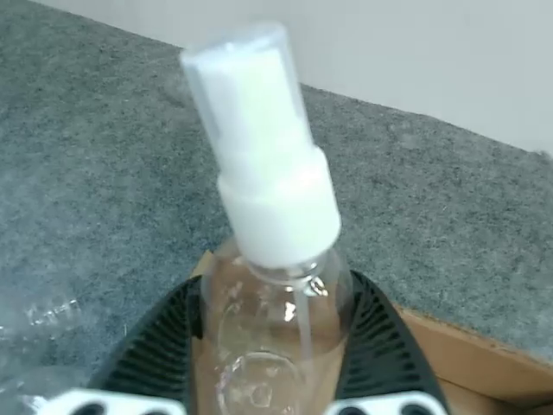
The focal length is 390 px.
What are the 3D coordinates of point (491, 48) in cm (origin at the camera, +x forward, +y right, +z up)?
(22.2, 11.7, 9.0)

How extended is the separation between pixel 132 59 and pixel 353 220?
21.0 cm

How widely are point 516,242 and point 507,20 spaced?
12.0cm

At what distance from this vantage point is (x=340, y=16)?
0.244 metres

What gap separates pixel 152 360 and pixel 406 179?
19.2cm

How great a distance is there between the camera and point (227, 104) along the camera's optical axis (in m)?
0.075

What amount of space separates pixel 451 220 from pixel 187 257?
0.148 m

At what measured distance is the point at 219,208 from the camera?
0.221m

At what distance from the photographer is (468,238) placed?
0.709 ft

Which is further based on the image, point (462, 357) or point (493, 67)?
point (493, 67)

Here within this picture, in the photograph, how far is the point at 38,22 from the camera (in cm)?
31.9

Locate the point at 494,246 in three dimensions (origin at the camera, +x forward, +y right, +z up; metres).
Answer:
(0.214, 0.114, -0.021)

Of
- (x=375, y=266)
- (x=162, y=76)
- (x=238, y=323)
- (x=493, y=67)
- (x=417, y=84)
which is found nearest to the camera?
(x=238, y=323)

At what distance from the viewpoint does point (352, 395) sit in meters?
0.081

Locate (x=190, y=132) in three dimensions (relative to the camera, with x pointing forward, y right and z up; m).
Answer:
(0.255, -0.062, 0.049)

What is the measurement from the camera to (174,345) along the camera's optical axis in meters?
0.092

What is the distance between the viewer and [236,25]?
0.912 feet

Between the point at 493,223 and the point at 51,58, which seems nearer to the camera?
the point at 493,223

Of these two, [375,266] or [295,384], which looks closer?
[295,384]

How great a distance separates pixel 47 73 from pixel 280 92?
0.278m

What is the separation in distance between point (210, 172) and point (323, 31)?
0.119 meters

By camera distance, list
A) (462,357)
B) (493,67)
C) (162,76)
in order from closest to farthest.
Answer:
1. (462,357)
2. (493,67)
3. (162,76)

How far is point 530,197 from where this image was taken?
0.768 ft
